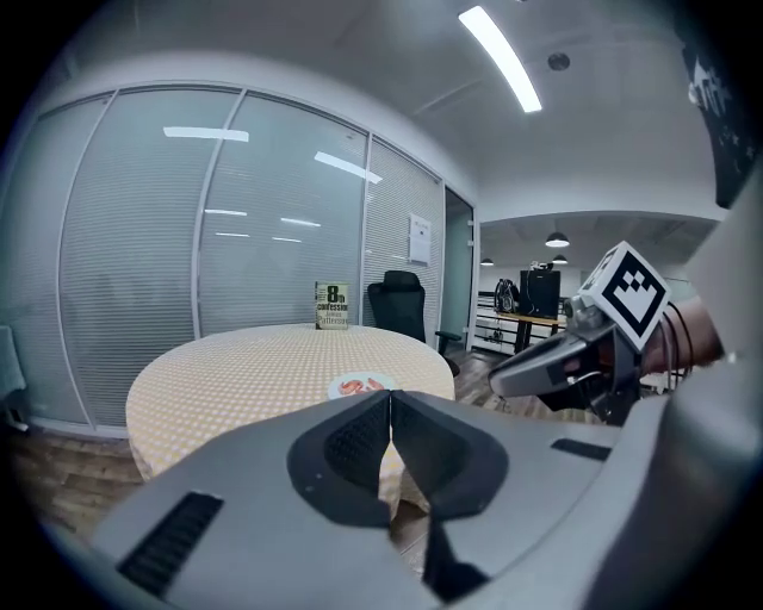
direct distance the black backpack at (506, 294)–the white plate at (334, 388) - 2.107 m.
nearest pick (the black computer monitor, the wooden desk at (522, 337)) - The black computer monitor.
